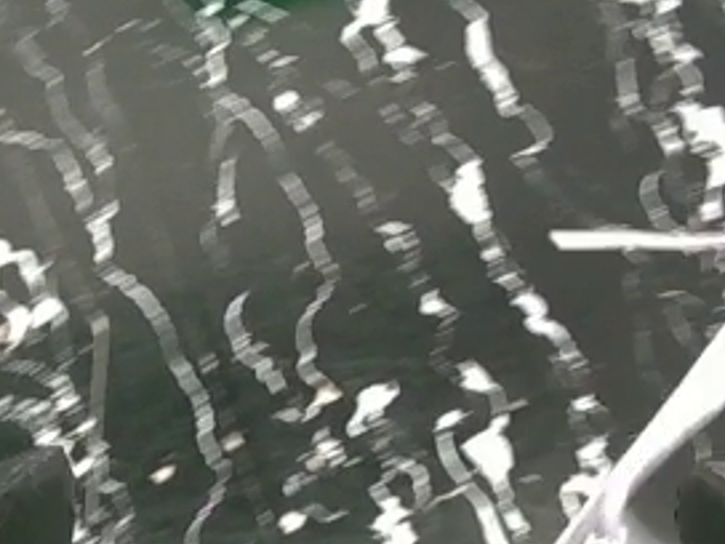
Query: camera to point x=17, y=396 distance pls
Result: 14.5 in
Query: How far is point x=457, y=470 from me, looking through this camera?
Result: 15.2 in
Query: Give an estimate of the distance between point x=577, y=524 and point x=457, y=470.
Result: 2.0 in
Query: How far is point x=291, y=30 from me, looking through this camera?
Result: 17.8 in
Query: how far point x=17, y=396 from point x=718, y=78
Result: 13.3 in
